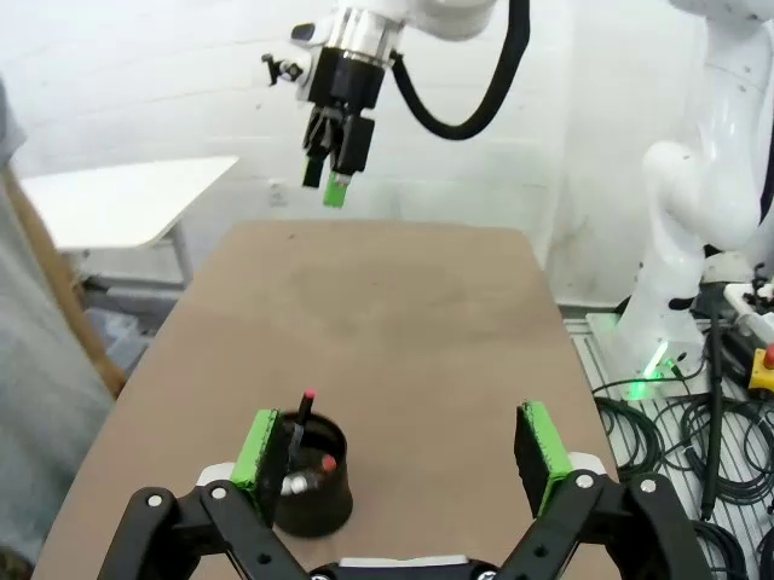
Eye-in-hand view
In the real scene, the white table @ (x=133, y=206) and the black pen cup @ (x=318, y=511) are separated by 96.7 cm, point to point.
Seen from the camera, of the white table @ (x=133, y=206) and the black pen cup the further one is the white table.
